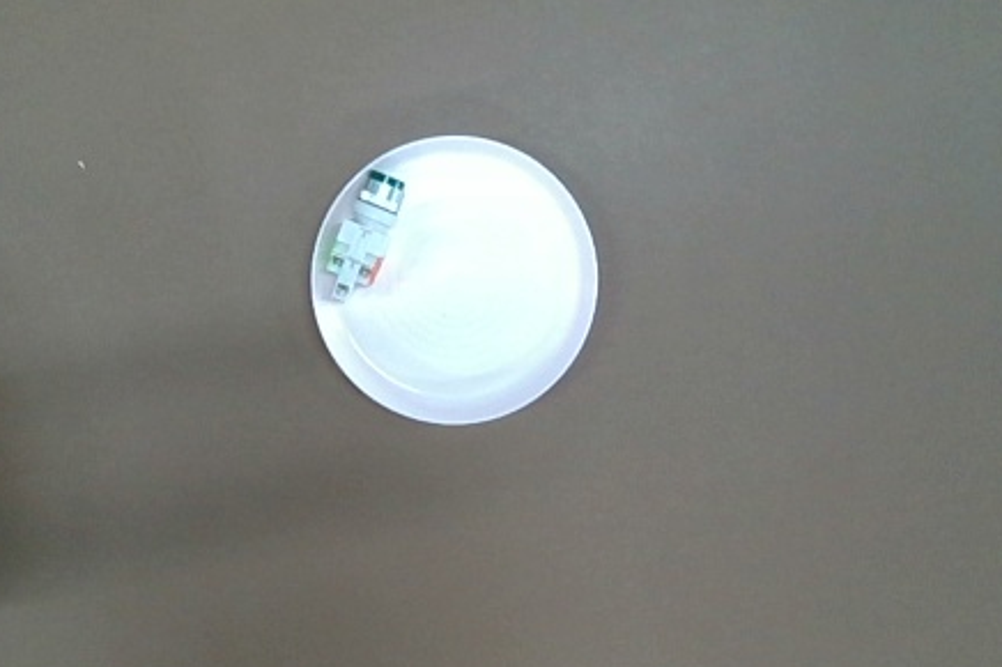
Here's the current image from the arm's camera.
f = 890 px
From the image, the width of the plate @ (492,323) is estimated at 185 millimeters.
